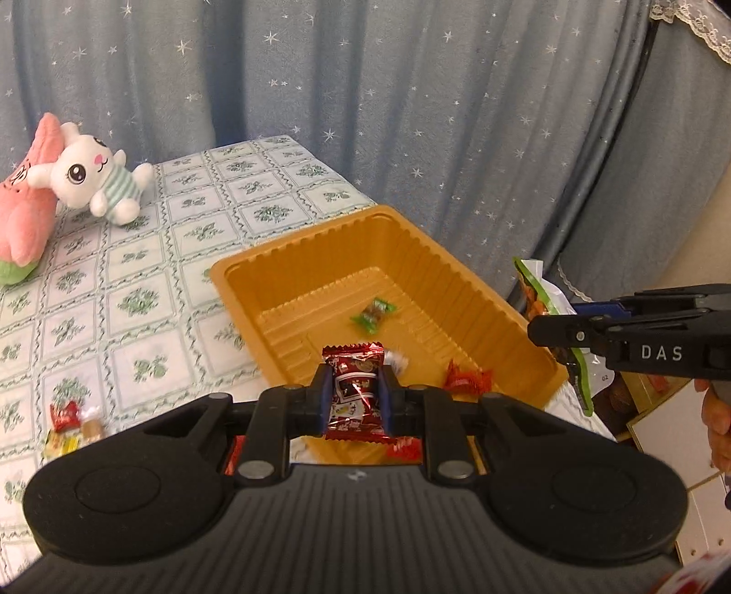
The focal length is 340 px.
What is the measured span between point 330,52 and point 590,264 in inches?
39.68

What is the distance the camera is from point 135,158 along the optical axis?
0.61m

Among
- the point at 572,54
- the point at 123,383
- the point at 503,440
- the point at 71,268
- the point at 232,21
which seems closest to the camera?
the point at 503,440

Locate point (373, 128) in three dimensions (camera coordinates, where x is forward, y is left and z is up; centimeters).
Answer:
(77.2, -4.2, 39.4)

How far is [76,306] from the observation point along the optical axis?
309 mm

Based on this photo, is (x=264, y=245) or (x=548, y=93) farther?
(x=548, y=93)

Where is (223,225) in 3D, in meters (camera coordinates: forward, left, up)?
(0.432, 0.180, 0.086)

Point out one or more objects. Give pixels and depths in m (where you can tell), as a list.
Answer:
- white bunny plush [98, 178]: 0.356 m
- green candy [373, 314]: 0.338 m
- orange plastic tray [479, 292]: 0.307 m
- pink plush [28, 214]
- red candy wrapper [354, 388]: 0.146 m

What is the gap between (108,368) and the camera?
0.886ft

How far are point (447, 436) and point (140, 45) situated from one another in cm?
76.0

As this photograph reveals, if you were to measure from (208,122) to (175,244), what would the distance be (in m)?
0.33

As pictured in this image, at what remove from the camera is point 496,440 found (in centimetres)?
7.4

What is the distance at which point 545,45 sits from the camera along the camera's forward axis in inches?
26.99

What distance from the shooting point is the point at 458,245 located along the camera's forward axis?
4.107ft

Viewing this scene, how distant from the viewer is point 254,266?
313mm

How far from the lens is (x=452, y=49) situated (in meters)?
0.61

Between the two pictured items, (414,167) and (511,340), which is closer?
(511,340)

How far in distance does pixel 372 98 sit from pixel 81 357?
0.76 meters
